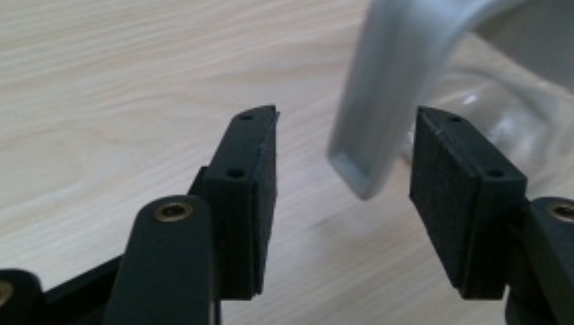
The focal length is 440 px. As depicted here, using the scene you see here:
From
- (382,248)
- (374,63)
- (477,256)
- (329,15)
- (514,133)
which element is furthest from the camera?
(329,15)

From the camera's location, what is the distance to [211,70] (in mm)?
201

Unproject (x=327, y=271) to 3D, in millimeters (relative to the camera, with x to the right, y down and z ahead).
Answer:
(14, 37, 151)

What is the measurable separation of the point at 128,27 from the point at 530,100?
0.195m

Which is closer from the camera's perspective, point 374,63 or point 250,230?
point 250,230

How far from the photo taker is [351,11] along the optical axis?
0.231 metres

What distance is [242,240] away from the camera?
0.273ft

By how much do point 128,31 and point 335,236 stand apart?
14.0cm

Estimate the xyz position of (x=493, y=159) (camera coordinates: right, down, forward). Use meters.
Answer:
(0.040, -0.001, 0.083)

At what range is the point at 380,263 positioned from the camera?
152 millimetres

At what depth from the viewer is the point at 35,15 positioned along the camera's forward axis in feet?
0.712

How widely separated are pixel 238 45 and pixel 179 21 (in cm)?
3.4

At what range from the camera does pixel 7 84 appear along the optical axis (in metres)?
0.192

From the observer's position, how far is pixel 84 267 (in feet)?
0.490

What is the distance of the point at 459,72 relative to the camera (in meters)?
0.209

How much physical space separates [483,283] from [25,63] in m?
0.202

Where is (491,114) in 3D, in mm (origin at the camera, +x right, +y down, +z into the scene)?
(93, -22, 193)

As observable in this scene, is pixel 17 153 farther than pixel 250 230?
Yes

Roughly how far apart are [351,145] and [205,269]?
0.270ft

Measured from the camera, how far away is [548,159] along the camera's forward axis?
18.0 centimetres

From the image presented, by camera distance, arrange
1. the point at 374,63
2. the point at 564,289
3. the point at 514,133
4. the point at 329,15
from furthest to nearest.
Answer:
the point at 329,15, the point at 514,133, the point at 374,63, the point at 564,289

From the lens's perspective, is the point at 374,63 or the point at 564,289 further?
the point at 374,63

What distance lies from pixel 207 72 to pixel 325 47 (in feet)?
0.190
